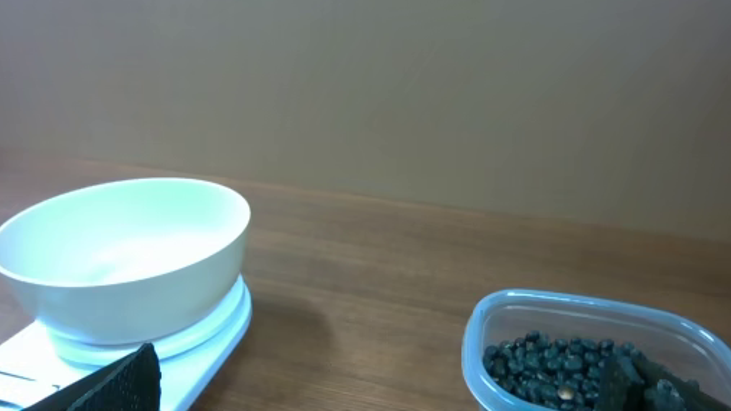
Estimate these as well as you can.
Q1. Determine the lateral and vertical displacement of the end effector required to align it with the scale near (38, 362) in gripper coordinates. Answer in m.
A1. left 0.238 meters and down 0.156 meters

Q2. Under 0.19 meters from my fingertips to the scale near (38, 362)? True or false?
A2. false

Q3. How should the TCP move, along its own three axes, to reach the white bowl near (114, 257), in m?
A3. left 0.231 meters, down 0.131 meters and forward 0.264 meters

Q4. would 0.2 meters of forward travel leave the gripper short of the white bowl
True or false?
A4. true

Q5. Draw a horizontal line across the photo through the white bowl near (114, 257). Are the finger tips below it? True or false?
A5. true

